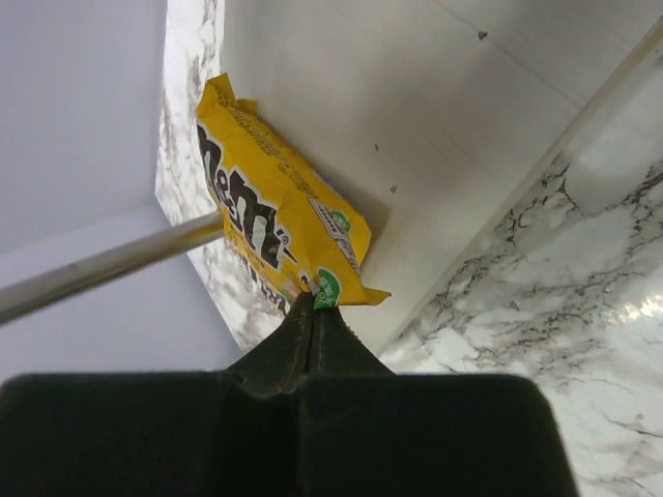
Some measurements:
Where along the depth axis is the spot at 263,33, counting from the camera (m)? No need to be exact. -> around 0.22 m
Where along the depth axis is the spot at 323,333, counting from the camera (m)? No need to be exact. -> around 0.10 m
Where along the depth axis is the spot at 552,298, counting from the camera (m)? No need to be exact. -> around 0.22 m
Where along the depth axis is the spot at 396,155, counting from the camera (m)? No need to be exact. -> around 0.18 m
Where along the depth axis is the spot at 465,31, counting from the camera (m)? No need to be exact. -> around 0.13 m
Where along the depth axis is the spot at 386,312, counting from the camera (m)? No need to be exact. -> around 0.23 m
